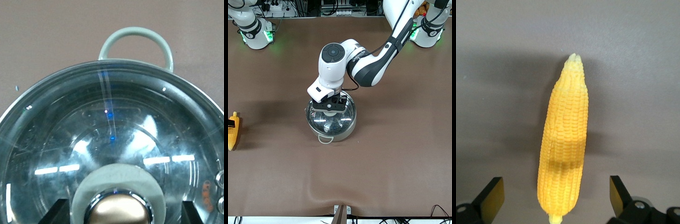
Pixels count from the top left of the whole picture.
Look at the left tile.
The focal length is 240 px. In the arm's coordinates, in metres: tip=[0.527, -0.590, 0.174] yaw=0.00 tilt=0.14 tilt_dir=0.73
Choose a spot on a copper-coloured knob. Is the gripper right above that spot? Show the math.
Copper-coloured knob: at (117, 222)
Going straight down, the gripper lands at: (125, 217)
Gap right in the picture ~ -0.006 m
Gap up in the picture ~ 0.003 m
Picture right, in the arm's axes = (cos(yaw), sin(yaw)) = (cos(0.00), sin(0.00)) = (1.000, 0.000)
Picture up, in the arm's axes = (-sin(yaw), cos(yaw)) = (0.000, 1.000)
Move = gap right * picture right + gap up * picture up = -0.006 * (1.000, 0.000) + 0.003 * (0.000, 1.000) = (-0.006, 0.003) m
Goal = tip + move = (0.527, -0.590) + (-0.006, 0.003) = (0.521, -0.587) m
Length of the move = sqrt((-0.006)**2 + 0.003**2) = 0.007 m
Lined up (within 0.02 m)? 0.007 < 0.02, so yes
